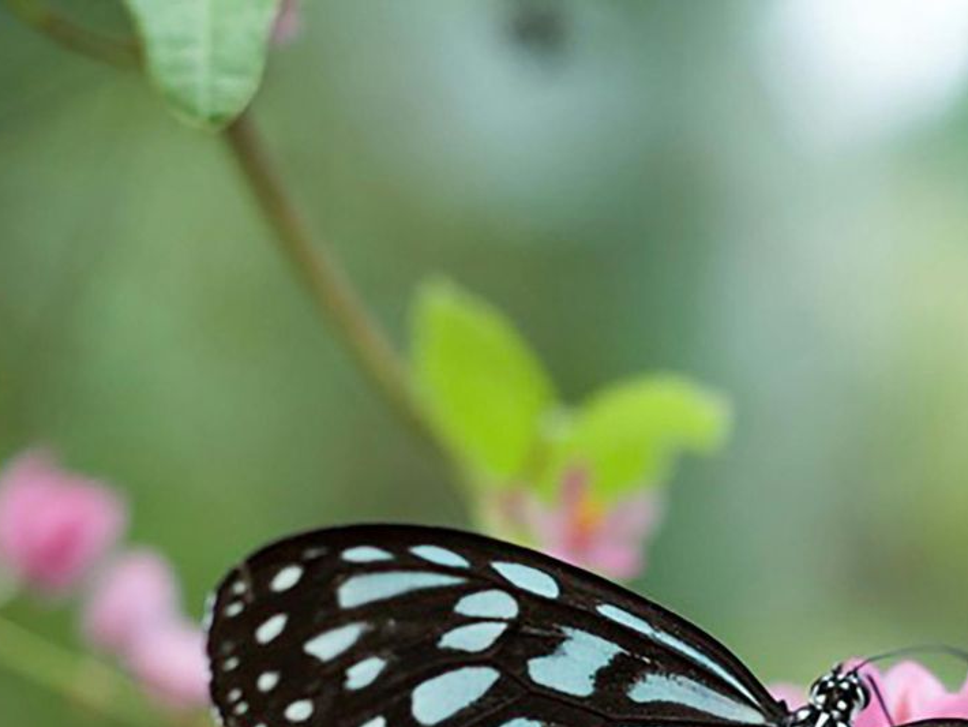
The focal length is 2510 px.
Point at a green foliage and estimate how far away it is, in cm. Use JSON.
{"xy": [533, 412], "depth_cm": 20.3}
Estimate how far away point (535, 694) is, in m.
0.153
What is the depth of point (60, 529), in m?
0.237
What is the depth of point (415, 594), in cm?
15.2
